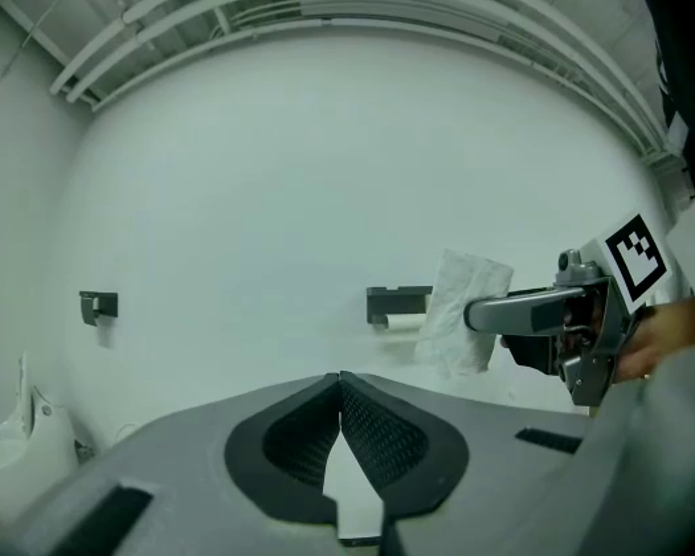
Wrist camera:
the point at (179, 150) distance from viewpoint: 0.587 m
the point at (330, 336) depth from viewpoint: 0.553 m
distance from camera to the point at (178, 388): 0.507 m
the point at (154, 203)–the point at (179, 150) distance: 0.255 m
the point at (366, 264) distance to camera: 0.574 m
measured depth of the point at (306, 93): 0.632 m
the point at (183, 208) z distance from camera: 0.566 m
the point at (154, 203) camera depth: 0.562 m
